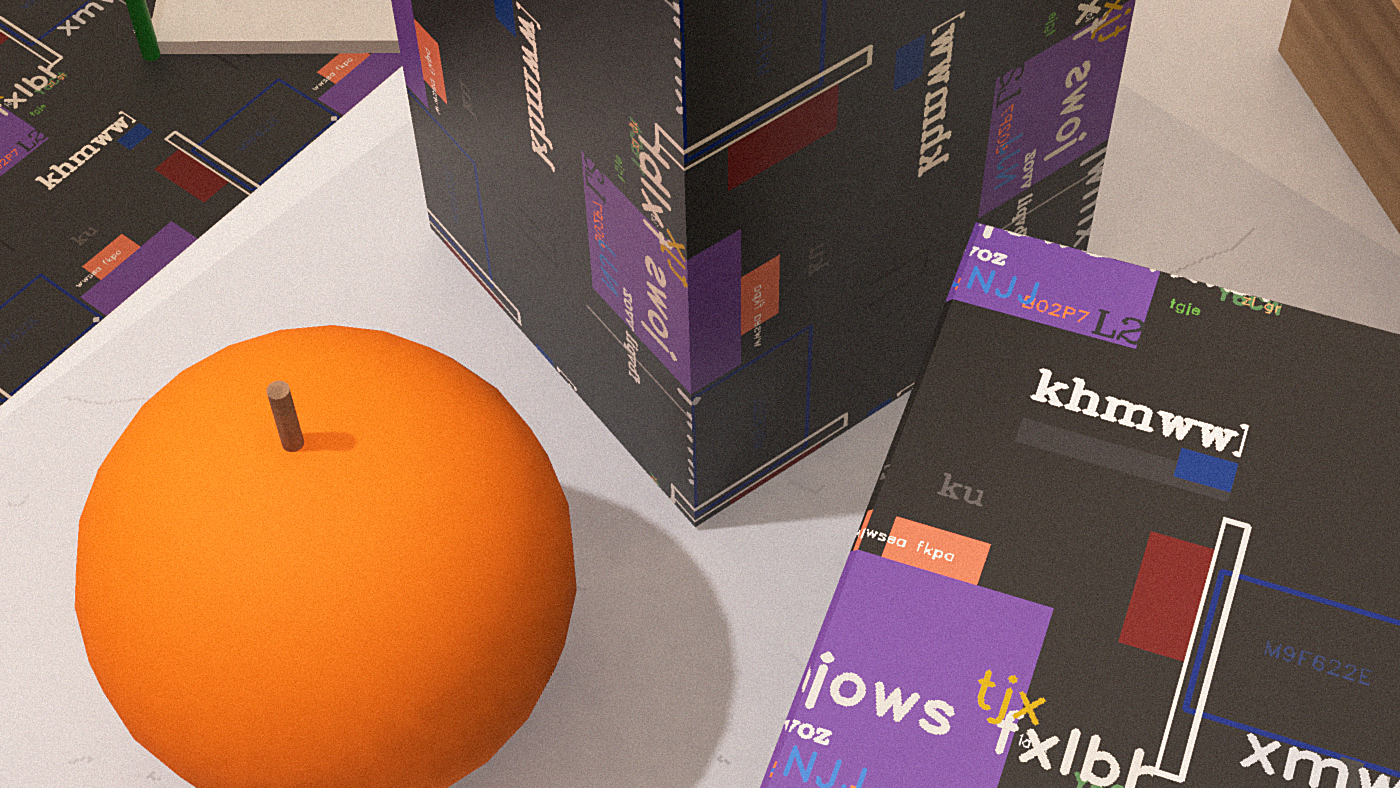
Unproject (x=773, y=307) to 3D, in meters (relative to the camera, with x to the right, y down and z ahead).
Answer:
(0.009, -0.011, 0.282)

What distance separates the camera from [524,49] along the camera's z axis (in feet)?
0.89

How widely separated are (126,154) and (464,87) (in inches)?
50.21

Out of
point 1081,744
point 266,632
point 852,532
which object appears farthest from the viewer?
point 852,532

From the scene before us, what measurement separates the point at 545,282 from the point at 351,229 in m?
0.05

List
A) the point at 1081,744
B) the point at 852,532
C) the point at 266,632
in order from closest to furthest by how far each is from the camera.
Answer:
the point at 1081,744, the point at 266,632, the point at 852,532

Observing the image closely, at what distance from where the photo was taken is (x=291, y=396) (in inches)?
9.67

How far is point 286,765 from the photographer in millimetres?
253

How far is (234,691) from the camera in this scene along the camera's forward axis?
24.8 cm

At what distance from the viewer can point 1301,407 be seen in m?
0.24

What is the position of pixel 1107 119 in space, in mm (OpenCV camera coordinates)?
(55, -37, 304)

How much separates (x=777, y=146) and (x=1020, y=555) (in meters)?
0.06

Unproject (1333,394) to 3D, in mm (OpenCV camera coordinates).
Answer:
(67, 0, 240)

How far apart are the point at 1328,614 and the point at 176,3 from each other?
4.764 feet

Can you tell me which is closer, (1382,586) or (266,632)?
(1382,586)

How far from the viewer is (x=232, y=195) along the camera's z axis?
4.900 feet

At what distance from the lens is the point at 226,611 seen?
9.71 inches

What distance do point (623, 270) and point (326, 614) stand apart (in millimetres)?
61

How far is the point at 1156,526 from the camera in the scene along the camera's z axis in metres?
0.23

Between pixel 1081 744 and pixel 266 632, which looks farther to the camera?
pixel 266 632

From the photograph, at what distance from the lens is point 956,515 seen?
0.23m

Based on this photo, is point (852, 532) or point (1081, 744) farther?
point (852, 532)
